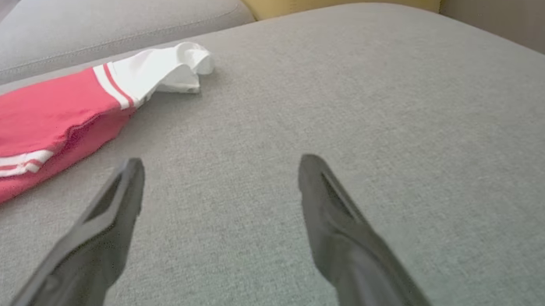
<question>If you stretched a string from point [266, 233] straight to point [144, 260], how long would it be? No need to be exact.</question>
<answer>7 cm</answer>
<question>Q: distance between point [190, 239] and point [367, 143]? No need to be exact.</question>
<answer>13 cm</answer>
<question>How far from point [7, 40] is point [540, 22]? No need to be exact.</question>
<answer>88 cm</answer>
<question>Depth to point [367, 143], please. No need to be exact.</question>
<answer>27 cm</answer>
